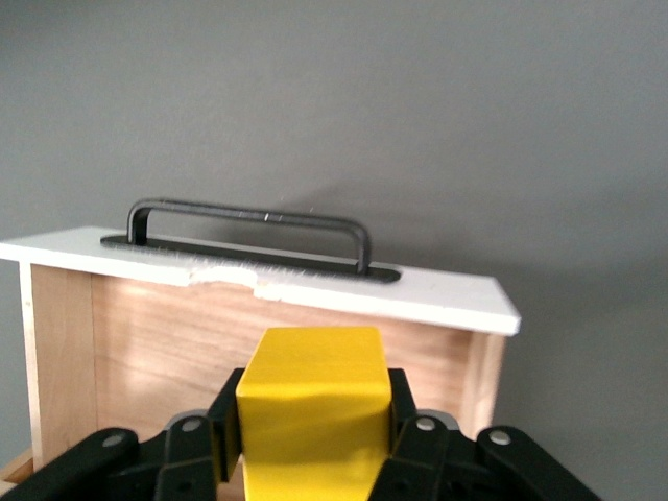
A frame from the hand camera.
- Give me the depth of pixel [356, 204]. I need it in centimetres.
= 38.1
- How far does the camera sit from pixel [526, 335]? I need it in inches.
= 15.1
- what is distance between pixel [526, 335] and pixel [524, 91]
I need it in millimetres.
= 221
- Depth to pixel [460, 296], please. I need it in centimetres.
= 22.9
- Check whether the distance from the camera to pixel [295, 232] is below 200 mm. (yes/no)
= no
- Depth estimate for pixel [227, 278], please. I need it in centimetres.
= 24.1
